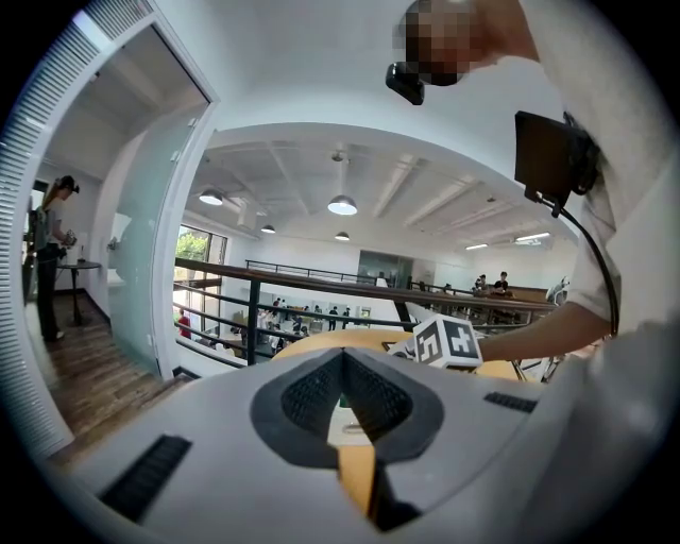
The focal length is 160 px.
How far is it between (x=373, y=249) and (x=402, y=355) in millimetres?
5506

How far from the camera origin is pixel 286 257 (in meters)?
5.608

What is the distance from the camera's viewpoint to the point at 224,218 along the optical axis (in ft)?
13.081

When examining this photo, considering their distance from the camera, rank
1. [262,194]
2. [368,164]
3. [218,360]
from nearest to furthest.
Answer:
[218,360] → [368,164] → [262,194]

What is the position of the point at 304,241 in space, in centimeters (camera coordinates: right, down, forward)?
(-130.2, -103.7, 564.2)

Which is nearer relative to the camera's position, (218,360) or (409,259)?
(218,360)

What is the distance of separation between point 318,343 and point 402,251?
554.3 centimetres

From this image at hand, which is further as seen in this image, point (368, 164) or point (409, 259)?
point (409, 259)

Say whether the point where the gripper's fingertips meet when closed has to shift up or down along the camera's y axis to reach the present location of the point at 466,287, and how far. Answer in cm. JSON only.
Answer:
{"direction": "down", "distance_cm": 62.2}

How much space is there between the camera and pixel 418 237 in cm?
551.5

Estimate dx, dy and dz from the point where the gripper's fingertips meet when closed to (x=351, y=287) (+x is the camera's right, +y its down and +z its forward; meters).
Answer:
(0.056, 0.049, 0.848)

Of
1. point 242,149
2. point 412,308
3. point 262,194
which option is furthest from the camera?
point 412,308

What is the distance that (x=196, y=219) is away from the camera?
318.5 centimetres

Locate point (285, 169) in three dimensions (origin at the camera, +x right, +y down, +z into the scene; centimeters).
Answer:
(-119.7, -219.3, 304.0)

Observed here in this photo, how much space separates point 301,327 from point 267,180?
5.135 m

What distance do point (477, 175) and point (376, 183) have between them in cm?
305.0

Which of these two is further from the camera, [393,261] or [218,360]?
[393,261]

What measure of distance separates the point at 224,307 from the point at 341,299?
13.356 ft

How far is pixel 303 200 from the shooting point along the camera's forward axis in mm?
4592

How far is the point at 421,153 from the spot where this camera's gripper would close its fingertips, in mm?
1325

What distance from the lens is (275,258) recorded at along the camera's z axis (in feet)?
18.310

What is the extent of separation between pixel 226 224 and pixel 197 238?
1.006 metres

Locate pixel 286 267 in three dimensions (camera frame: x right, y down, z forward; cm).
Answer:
(-194.5, -11.6, 557.9)

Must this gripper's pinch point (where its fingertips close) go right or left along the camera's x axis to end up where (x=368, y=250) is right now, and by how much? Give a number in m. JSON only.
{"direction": "right", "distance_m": 0.974}

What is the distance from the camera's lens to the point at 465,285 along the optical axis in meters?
5.401

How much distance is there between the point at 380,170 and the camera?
3119 millimetres

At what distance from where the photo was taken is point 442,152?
0.848 m
